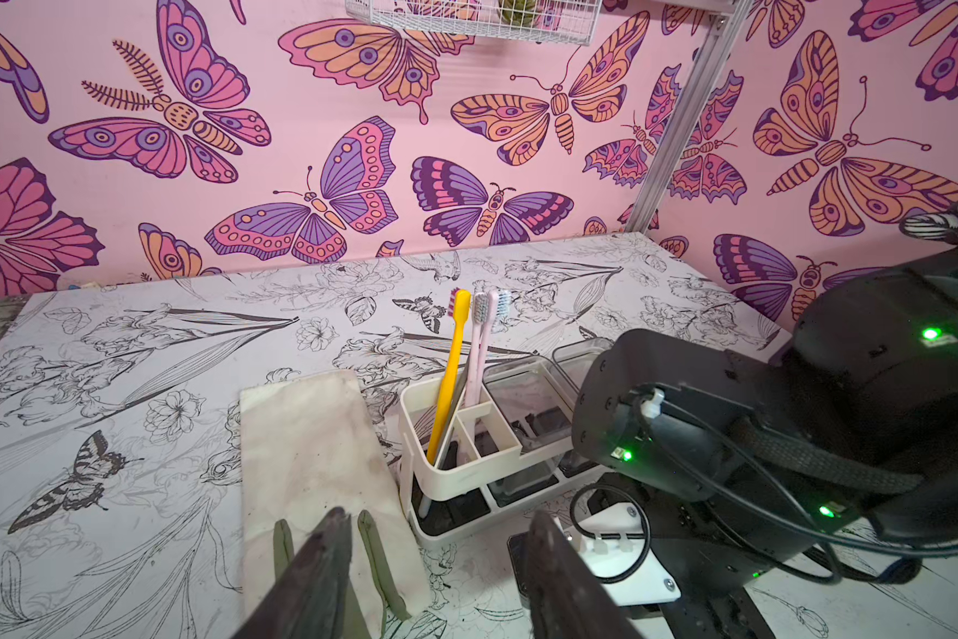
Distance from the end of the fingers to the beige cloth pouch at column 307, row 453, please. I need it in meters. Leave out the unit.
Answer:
0.303
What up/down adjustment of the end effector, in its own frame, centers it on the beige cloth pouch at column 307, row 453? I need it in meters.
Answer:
down: 0.182
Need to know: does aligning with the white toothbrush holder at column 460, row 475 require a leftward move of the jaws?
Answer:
No.
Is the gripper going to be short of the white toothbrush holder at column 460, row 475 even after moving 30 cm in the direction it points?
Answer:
No.
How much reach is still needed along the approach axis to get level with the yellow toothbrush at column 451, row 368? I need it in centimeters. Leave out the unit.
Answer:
18.9
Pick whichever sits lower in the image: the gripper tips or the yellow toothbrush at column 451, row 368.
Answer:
The gripper tips.
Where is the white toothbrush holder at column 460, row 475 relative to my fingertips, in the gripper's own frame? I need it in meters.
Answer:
right: 0.014, then down: 0.115, then forward: 0.118
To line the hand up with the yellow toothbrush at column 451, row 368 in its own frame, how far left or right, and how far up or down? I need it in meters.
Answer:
right: 0.009, then down: 0.079
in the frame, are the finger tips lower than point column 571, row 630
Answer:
No.
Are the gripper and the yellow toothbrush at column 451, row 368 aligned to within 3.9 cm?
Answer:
No.
